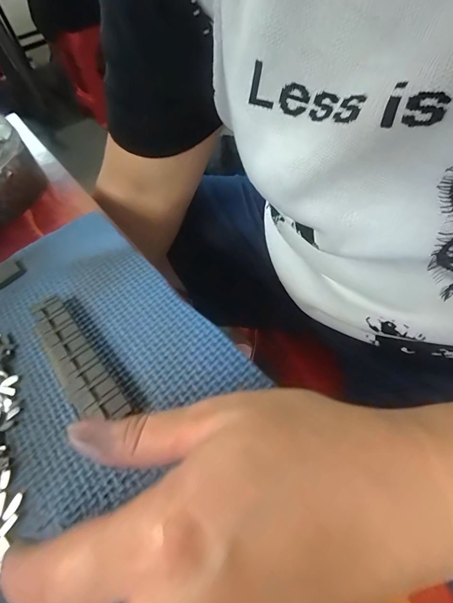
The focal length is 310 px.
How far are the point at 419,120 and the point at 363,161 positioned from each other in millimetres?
25

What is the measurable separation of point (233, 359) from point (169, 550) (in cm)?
9.6

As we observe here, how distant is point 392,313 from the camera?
233 mm

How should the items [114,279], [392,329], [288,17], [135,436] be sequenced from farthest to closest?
[392,329], [114,279], [288,17], [135,436]

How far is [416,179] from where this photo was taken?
135 millimetres

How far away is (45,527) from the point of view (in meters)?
0.136

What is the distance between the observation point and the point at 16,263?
9.23 inches

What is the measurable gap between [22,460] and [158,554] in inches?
4.40

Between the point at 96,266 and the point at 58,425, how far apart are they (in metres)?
0.108

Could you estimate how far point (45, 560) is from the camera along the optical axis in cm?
9.0

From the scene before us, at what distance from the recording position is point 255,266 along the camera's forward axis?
496mm

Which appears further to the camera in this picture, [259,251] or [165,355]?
[259,251]

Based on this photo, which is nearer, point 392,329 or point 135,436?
point 135,436

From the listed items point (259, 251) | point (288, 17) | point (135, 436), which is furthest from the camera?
point (259, 251)

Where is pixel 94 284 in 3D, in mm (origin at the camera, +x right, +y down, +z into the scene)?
(-90, -12, 212)

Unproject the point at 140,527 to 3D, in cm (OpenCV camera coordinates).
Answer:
(-2.3, 6.2, 8.5)

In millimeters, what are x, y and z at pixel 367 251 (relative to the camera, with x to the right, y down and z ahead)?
(82, -29, 182)

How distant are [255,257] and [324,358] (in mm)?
185

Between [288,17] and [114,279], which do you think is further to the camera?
[114,279]

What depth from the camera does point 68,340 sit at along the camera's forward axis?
6.96 inches

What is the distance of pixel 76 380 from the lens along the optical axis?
0.162m

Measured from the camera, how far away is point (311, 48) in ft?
0.473

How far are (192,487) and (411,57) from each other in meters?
0.169
